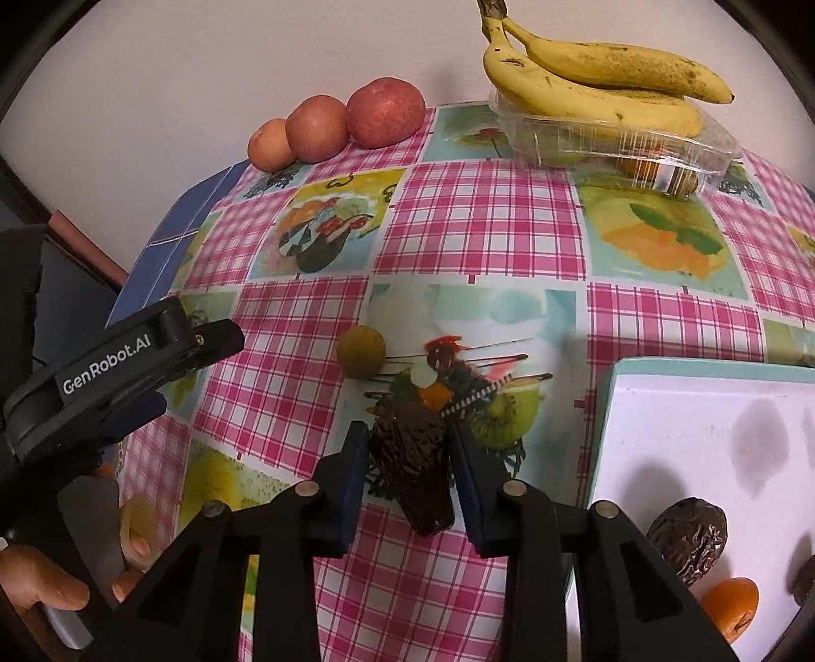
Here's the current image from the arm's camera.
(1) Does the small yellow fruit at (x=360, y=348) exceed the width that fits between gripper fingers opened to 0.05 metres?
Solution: no
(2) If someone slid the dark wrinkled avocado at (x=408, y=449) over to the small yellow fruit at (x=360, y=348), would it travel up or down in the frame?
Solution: up
